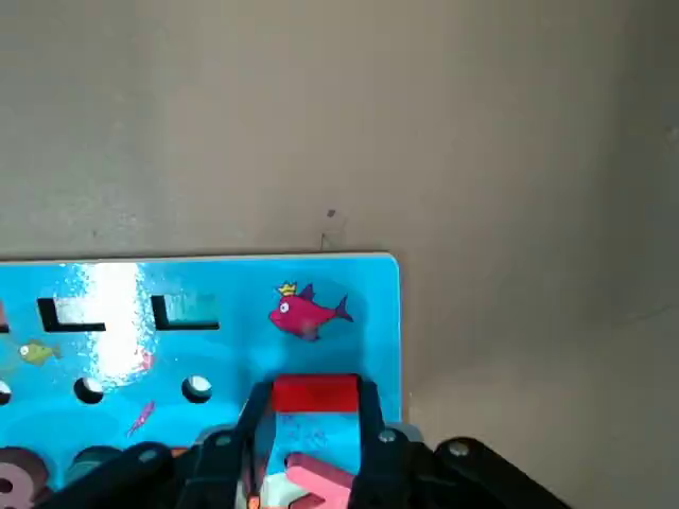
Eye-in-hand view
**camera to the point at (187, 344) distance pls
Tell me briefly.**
Close to 15.8 cm.

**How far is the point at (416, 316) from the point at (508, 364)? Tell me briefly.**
About 4.2 cm.

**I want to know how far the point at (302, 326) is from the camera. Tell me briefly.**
Close to 15.5 cm.

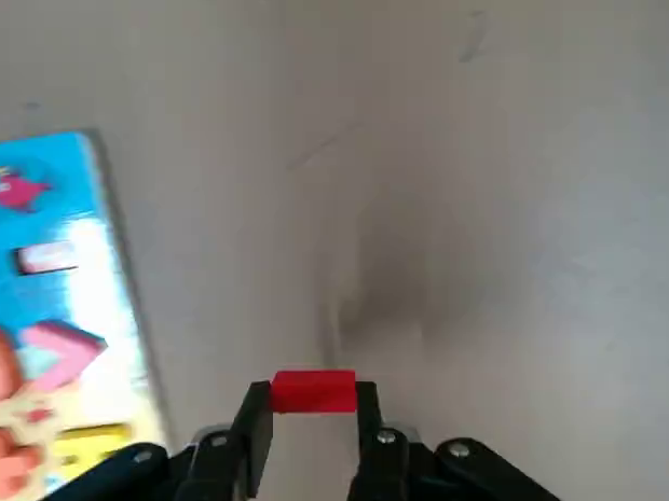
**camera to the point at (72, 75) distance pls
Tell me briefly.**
Close to 18.2 cm.

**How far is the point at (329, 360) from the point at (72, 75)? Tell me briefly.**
About 17.1 cm.

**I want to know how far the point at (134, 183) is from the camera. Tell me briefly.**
Close to 18.8 cm.

